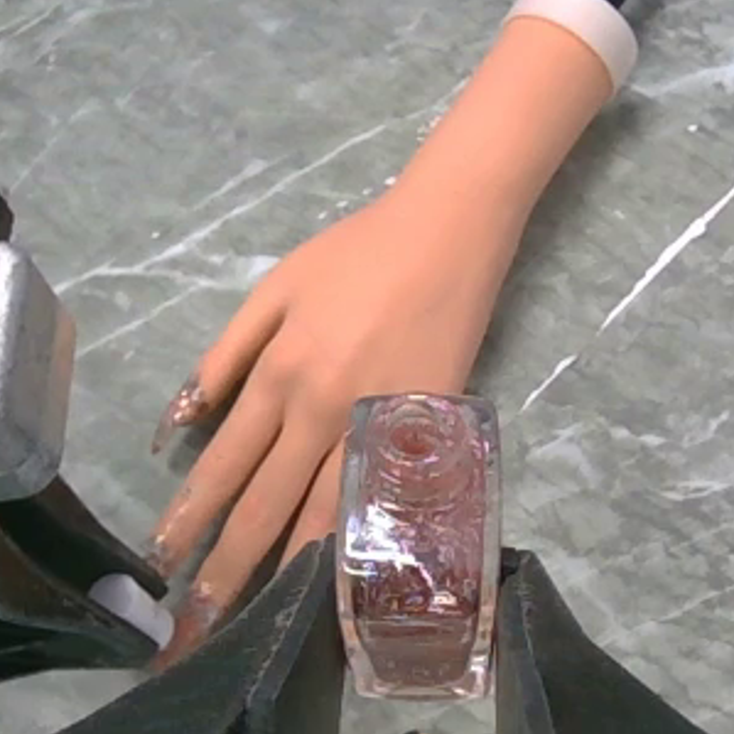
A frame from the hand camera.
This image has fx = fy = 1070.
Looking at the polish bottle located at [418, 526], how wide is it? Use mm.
20 mm
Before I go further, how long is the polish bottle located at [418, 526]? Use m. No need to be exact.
0.04 m
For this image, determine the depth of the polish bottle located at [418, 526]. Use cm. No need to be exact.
13 cm
